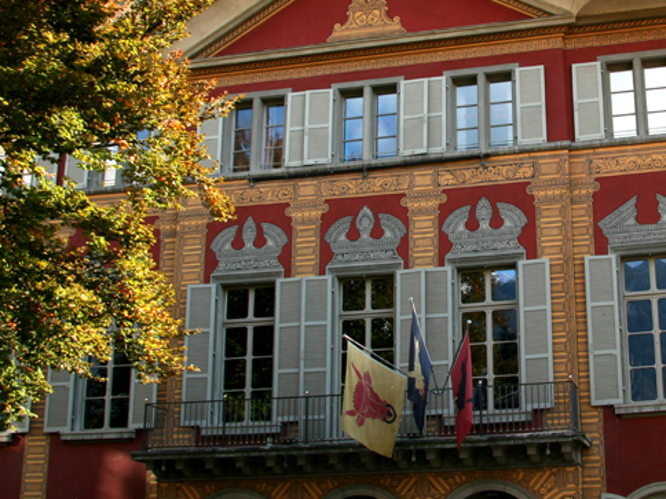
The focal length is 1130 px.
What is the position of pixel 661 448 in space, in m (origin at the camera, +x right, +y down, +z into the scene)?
(4.90, 2.98, 16.68)

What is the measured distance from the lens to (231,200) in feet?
65.7

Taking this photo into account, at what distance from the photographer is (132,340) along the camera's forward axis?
1528cm

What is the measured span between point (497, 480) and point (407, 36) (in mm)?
7850

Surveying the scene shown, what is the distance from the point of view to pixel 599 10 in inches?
736

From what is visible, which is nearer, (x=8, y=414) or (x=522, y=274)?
(x=8, y=414)

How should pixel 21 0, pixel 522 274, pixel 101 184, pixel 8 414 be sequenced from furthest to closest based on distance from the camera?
pixel 101 184 > pixel 522 274 > pixel 8 414 > pixel 21 0

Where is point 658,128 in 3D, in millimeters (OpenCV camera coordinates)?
(5376, -2000, 18362)

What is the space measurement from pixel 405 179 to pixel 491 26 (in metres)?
3.06

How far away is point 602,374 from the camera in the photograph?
56.5ft

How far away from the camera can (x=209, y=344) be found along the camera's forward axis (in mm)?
19278

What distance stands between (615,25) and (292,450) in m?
8.89

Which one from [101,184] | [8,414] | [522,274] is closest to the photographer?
[8,414]

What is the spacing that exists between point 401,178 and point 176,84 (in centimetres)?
529

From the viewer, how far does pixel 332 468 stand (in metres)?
17.7

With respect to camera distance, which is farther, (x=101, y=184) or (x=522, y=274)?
(x=101, y=184)

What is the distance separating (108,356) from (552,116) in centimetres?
838

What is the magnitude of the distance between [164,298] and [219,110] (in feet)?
9.15

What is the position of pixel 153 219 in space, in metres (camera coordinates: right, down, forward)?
(-3.27, -0.55, 20.72)

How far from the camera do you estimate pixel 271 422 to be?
60.4ft

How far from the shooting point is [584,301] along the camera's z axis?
58.2 feet

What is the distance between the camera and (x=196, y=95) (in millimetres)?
15724

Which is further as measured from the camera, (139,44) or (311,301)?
(311,301)
